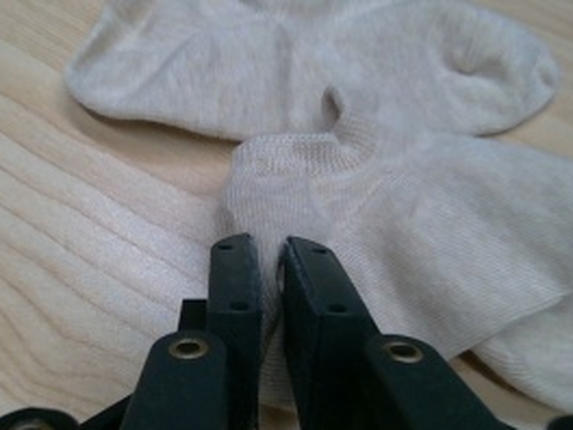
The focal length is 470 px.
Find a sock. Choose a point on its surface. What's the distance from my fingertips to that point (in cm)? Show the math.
Where the fingertips would meet: pixel (266, 287), depth ≈ 11.2 cm
Sock: pixel (218, 68), depth ≈ 14.3 cm
Forward = object depth − fingertip depth = 14.3 − 11.2 = 3.1 cm
Right of the fingertips ≈ -1.2 cm
Down from the fingertips ≈ -6.5 cm
Total distance = √(forward² + right² + down²) = √(3.1² + (-1.2)² + (-6.5)²) = 7.3 cm
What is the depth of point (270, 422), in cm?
9.8
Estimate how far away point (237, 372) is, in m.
0.076
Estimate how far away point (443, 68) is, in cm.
16.8
